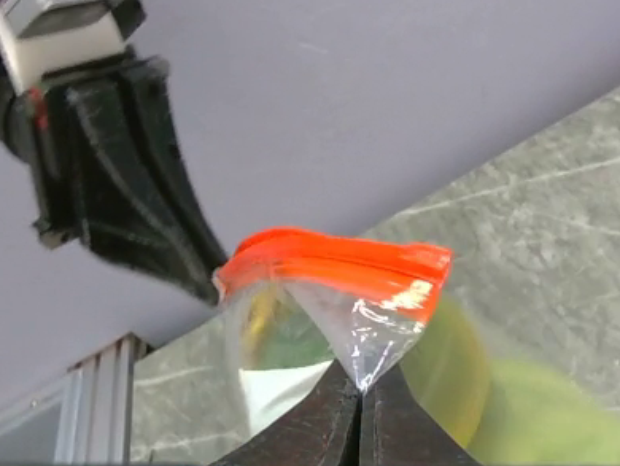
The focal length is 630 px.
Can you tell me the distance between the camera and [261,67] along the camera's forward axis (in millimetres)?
563

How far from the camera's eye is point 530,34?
586 millimetres

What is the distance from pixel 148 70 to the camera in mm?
339

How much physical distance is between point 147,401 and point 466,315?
0.347m

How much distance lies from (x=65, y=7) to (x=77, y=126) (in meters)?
0.056

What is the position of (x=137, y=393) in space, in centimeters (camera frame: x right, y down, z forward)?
(-17.9, 16.9, 67.0)

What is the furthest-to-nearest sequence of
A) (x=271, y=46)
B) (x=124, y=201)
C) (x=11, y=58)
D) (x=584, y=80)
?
(x=584, y=80), (x=271, y=46), (x=124, y=201), (x=11, y=58)

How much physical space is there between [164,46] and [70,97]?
24.2 cm

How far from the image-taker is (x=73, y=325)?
2.351 ft

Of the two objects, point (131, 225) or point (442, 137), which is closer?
point (131, 225)

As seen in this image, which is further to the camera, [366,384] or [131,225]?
[131,225]

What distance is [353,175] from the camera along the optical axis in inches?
25.17

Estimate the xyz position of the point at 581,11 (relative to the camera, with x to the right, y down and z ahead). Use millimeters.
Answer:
(258, -211, 582)

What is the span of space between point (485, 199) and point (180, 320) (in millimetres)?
378

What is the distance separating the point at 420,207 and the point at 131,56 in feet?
1.133

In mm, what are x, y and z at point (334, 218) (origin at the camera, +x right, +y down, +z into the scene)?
(27, -14, 665)

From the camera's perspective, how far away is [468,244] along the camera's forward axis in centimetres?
55.5

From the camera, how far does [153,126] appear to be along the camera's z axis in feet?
1.117

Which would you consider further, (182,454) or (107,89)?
(182,454)

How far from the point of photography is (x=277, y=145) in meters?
0.607

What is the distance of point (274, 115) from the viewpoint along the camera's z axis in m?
0.590

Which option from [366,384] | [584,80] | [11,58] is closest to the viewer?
[366,384]

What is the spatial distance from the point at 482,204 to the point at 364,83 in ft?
0.513
